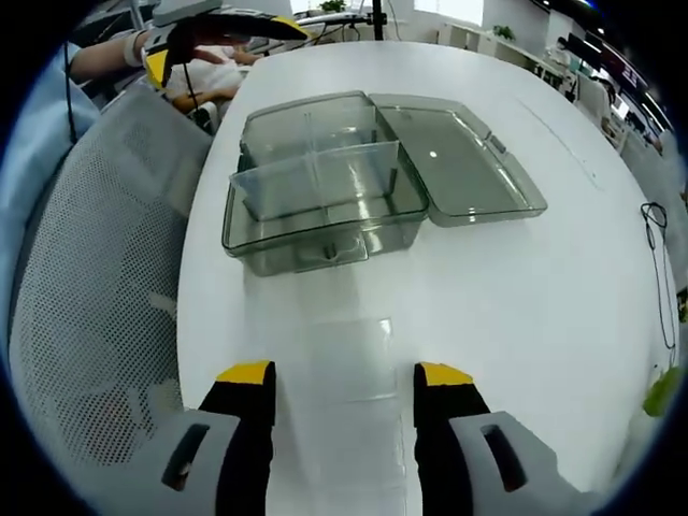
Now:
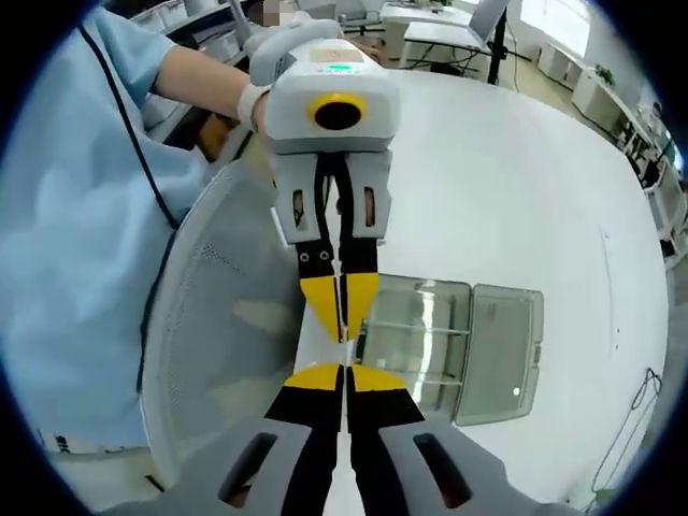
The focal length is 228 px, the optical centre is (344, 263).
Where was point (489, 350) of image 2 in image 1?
[428, 143]
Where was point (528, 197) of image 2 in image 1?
[418, 76]
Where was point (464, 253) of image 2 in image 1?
hidden
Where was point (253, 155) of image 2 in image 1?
hidden
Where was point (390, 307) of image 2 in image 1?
[286, 156]
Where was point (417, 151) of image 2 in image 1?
[302, 76]
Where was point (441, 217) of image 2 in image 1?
hidden
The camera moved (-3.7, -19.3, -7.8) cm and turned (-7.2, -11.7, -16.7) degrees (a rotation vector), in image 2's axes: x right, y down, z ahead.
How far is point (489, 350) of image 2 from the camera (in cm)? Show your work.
Match in image 1: (428, 143)
Lens distortion: too large to triangulate
Depth ~ 21.0 cm
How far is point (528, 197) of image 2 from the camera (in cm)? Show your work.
Match in image 1: (418, 76)
Lens distortion: too large to triangulate
Depth ~ 28.5 cm
